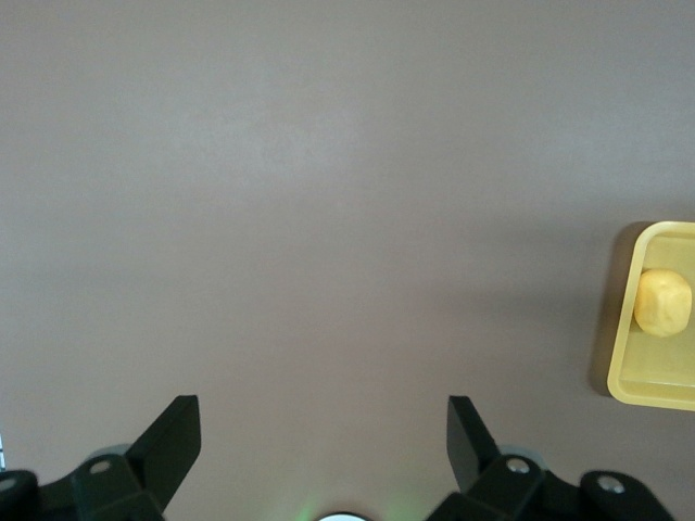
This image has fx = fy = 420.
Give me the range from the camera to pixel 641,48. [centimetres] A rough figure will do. Roughly 53 cm.
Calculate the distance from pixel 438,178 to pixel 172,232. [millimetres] That's roughly 415 mm.
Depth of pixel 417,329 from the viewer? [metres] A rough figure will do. Estimated at 0.64 m.
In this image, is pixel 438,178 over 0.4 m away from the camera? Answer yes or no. yes
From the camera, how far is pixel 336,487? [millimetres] Depth: 705 mm.
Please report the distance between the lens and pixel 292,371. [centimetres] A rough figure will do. It's 68 cm away.
